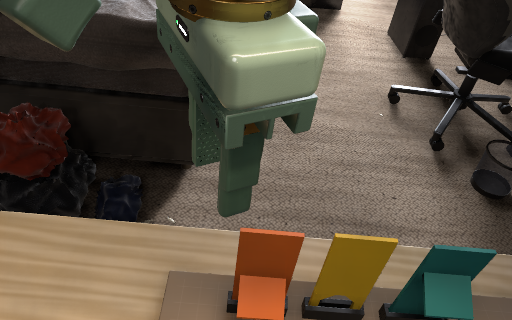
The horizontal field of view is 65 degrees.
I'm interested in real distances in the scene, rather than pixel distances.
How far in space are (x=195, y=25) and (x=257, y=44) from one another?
0.035 m

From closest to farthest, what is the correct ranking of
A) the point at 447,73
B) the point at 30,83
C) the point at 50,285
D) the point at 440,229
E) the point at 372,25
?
the point at 50,285
the point at 30,83
the point at 440,229
the point at 447,73
the point at 372,25

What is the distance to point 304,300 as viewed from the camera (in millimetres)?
448

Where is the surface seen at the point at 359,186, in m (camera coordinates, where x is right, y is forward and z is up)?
(0.455, 1.775, -0.117)

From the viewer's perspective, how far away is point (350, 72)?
2502 millimetres

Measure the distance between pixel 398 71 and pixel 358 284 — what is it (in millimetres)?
2408

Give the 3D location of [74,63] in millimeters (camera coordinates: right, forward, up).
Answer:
(-625, 1390, 332)

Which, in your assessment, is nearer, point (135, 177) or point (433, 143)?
point (135, 177)

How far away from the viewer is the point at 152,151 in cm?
165.8

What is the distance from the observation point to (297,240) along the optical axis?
0.359 metres

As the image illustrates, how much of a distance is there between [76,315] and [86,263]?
0.065m

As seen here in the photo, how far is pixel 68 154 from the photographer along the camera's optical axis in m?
1.397

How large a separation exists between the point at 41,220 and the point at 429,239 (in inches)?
57.51

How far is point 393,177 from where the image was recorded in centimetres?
184.0

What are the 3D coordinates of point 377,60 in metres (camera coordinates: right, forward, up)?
(0.798, 2.653, 0.654)

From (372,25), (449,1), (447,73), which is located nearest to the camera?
(449,1)

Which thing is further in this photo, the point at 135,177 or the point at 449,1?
the point at 449,1

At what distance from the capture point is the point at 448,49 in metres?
2.884

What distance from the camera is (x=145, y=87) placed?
1447mm

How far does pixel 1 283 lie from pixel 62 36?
0.427 meters

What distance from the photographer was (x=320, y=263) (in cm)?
52.2

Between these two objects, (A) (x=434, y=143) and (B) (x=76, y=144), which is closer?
(B) (x=76, y=144)

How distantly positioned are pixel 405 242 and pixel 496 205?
1.736ft
